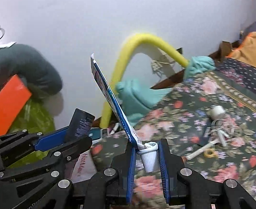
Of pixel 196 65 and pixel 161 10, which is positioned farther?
pixel 161 10

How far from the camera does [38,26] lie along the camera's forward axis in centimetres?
58.8

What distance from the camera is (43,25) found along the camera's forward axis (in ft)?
1.973

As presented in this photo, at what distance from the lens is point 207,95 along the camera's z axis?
0.408 metres

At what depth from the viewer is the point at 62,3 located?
586 millimetres

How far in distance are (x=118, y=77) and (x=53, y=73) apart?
1.365ft

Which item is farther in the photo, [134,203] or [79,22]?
[79,22]

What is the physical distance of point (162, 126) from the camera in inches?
13.84

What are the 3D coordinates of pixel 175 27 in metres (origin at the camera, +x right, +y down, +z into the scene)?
(0.341, -0.576, 0.969)

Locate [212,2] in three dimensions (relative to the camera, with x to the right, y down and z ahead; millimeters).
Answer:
(749, -964, 966)

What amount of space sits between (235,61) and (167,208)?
528mm

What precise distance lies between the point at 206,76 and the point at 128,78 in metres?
0.642

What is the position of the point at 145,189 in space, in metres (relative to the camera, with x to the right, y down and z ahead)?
(0.030, 0.163, 0.251)

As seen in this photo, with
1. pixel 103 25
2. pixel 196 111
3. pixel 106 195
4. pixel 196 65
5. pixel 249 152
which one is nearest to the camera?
pixel 106 195

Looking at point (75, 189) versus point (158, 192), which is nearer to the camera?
point (75, 189)

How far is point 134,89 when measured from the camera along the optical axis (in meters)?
0.788

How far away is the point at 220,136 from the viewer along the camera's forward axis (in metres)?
0.286

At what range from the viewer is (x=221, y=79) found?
41.3 centimetres

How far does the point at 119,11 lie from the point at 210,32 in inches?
37.54

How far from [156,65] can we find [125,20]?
1.367ft

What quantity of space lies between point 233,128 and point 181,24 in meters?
0.962

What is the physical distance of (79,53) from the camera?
0.780 m

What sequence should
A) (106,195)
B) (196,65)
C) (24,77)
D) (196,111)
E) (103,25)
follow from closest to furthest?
(106,195) → (196,111) → (24,77) → (196,65) → (103,25)
